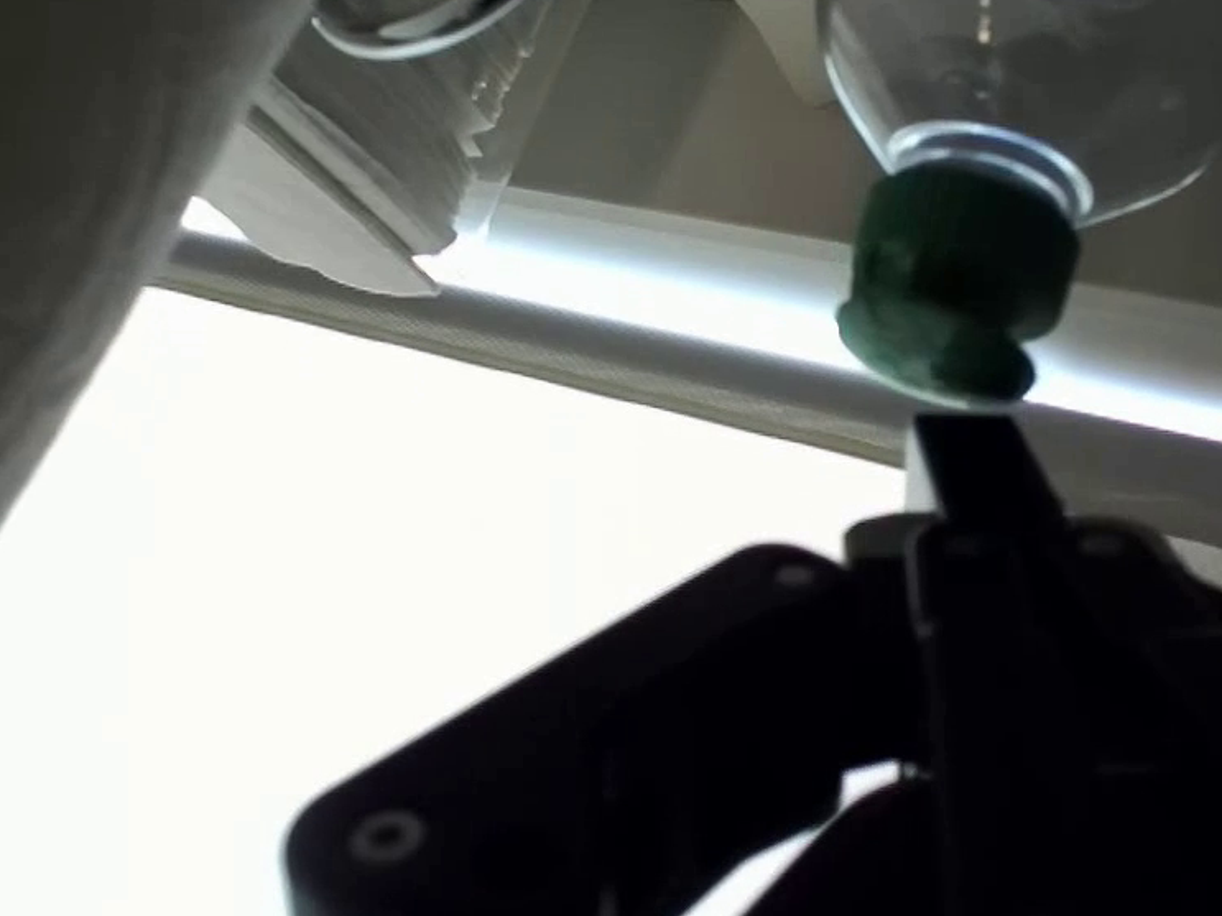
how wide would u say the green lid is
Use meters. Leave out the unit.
0.028
